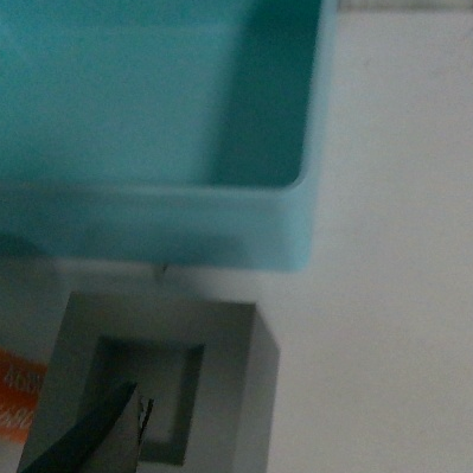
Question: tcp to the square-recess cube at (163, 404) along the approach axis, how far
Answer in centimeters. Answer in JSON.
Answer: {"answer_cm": 8.0}

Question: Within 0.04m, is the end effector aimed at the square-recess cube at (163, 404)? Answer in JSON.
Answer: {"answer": false}

